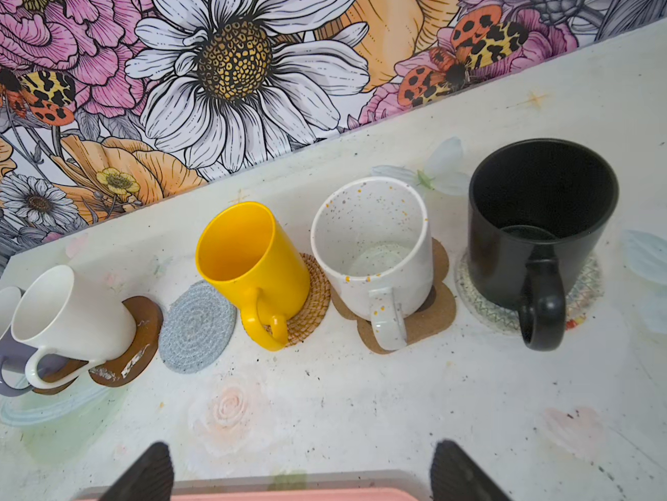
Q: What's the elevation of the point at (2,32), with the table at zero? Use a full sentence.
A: Relative to the table, the height of the point at (2,32) is 10.1 in.
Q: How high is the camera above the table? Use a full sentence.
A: The camera is 12.2 in above the table.
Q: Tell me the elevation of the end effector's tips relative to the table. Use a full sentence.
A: To bring its tips level with the table, the hand must descend 8.3 in.
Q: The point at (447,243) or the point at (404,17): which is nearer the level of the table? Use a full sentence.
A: The one that's lower is the point at (447,243).
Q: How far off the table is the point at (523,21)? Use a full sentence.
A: Relative to the table, the height of the point at (523,21) is 1.5 in.
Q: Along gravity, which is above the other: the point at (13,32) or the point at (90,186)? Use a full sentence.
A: Of the point at (13,32) and the point at (90,186), the point at (13,32) is higher.
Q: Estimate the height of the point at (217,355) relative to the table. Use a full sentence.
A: Relative to the table, the height of the point at (217,355) is 0.0 in.
